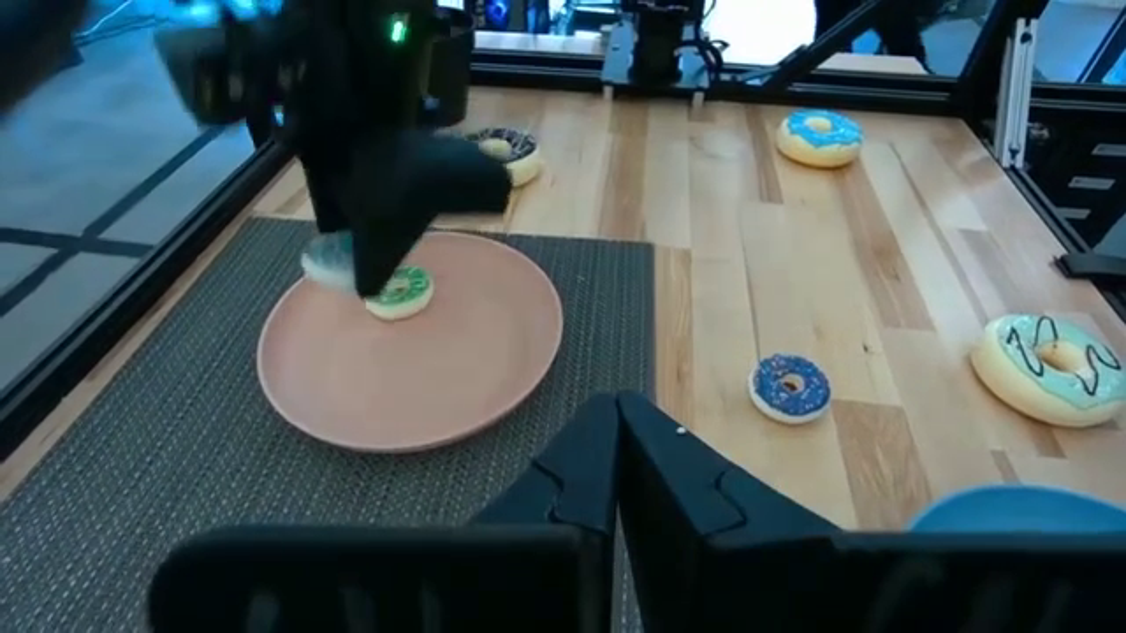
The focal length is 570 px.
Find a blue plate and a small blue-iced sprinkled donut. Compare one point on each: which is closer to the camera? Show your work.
Blue plate: pixel (991, 509), depth ≈ 28.8 cm
Small blue-iced sprinkled donut: pixel (787, 384), depth ≈ 36.1 cm
Compare the depths: 28.8 < 36.1
Closer: blue plate
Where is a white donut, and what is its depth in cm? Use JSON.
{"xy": [1045, 366], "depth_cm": 35.3}
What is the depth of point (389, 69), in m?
0.26
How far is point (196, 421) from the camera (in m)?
0.35
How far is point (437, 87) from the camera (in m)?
0.60
